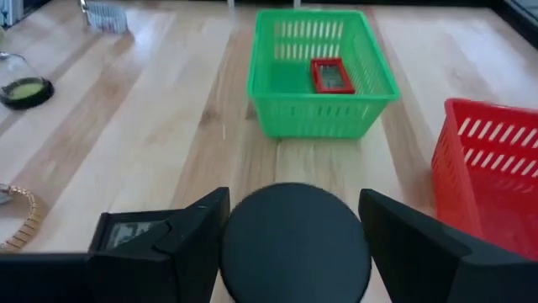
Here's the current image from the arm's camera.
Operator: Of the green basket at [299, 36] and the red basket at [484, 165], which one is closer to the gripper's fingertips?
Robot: red basket
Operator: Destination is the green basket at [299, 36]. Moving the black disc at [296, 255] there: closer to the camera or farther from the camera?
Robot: farther
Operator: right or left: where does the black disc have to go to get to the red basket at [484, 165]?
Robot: right
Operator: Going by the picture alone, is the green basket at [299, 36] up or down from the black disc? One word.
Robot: up
